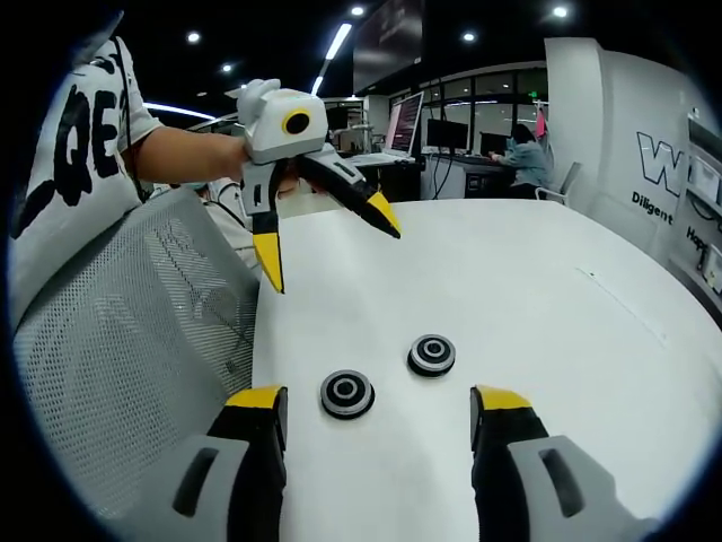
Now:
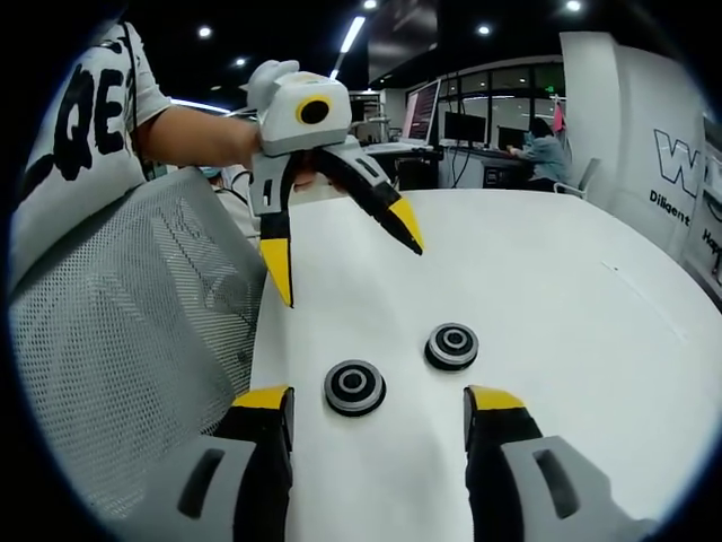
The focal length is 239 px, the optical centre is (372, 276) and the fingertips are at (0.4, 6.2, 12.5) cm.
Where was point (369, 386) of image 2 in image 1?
[360, 393]
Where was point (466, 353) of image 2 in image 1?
[444, 361]
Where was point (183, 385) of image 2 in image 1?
[184, 395]
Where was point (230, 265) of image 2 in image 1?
[220, 278]
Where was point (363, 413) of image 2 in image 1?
[355, 416]
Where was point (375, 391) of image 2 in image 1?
[365, 396]
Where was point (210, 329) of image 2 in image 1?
[203, 341]
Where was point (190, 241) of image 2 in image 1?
[180, 254]
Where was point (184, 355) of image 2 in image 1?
[183, 365]
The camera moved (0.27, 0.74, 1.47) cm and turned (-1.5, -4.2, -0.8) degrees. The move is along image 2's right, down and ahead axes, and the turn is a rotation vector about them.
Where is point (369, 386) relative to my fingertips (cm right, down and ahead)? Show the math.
In image 1: (360, 393)
Lens distortion: small
With the camera's turn undone = (360, 393) rotated by (1.5, 4.2, 0.8) degrees = (376, 385)
Parallax in x = 376 - 369 = 7 px, too small to triangulate
Estimated depth: about 15.1 cm
Right of the camera: about -0.2 cm
Down from the camera: about 7.5 cm
From the fingertips = (right, down, depth) - fingertips = (-0.2, 7.5, 15.1) - (0.4, 6.2, 12.5) = (-0.6, 1.3, 2.6) cm
Is that point where the fingertips would close? no
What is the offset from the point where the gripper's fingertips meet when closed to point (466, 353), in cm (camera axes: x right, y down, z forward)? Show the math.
In image 1: (444, 361)
Lens distortion: small
With the camera's turn undone = (444, 361) rotated by (1.5, 4.2, 0.8) degrees = (462, 357)
Parallax in x = 462 - 466 = -4 px, too small to triangulate
Estimated depth: about 16.8 cm
Right of the camera: about 7.3 cm
Down from the camera: about 6.0 cm
From the fingertips = (right, down, depth) - fingertips = (7.3, 6.0, 16.8) - (0.4, 6.2, 12.5) = (6.9, -0.2, 4.3) cm
Is that point where the fingertips would close? no
